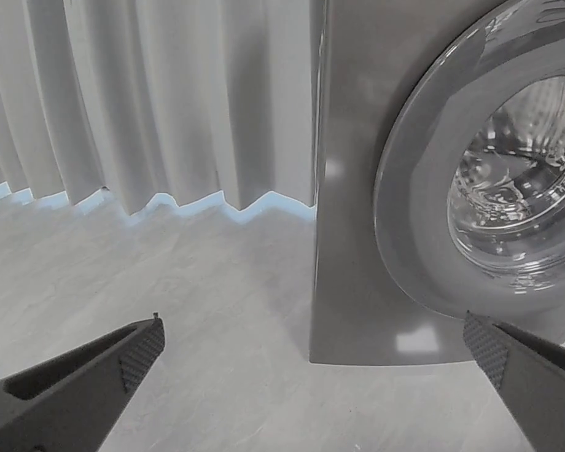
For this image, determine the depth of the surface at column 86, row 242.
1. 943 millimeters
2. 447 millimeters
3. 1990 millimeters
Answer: 1.
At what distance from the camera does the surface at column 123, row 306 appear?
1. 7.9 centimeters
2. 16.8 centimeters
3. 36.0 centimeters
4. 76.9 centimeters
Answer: 4.
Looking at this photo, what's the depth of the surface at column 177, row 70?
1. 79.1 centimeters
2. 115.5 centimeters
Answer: 1.
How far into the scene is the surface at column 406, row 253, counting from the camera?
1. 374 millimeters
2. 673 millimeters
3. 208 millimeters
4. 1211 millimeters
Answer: 1.
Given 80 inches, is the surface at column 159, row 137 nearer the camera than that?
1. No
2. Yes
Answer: 2.
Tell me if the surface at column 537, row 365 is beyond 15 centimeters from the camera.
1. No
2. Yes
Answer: 1.
